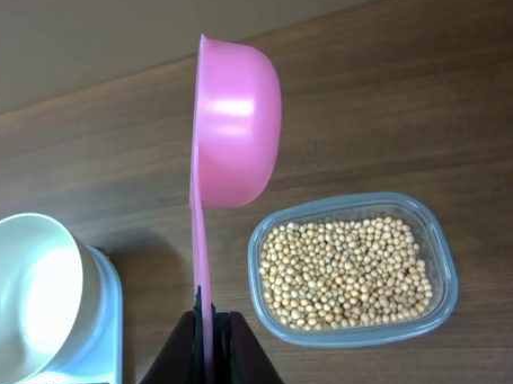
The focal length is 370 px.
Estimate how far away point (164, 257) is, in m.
0.433
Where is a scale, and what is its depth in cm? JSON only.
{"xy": [88, 377], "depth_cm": 38.3}
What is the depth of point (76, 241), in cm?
35.4
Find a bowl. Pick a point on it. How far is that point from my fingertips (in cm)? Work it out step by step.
Where the fingertips would meet: at (213, 329), depth ≈ 9.5 cm
Bowl: at (361, 206), depth ≈ 32.2 cm
Ahead = object depth - fingertip depth = 32.2 - 9.5 = 22.7 cm
Right of the fingertips ≈ 13.1 cm
Down from the fingertips ≈ -2.5 cm
Distance = sqrt(ahead^2 + right^2 + down^2) = sqrt(22.7^2 + 13.1^2 + (-2.5)^2) = 26.3 cm
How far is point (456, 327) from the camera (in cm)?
32.5
